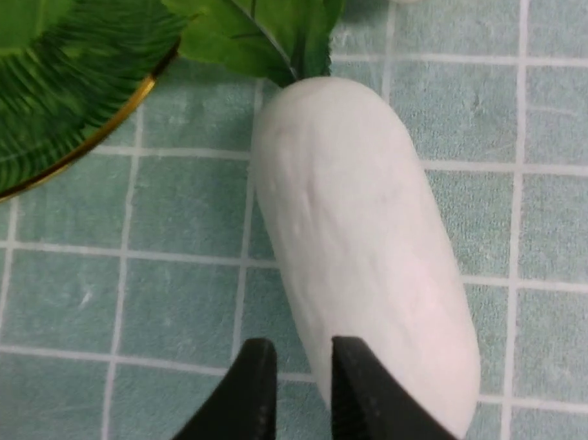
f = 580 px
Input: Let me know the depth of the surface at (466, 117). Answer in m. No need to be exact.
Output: It's about 0.21 m away.
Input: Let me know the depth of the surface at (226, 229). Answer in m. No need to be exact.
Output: It's about 0.22 m away.
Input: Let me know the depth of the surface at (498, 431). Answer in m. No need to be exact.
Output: It's about 0.20 m away.
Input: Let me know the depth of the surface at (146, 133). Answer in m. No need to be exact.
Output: It's about 0.23 m away.
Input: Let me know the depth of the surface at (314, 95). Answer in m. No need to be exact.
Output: It's about 0.18 m away.
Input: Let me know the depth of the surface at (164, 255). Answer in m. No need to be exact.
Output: It's about 0.22 m away.
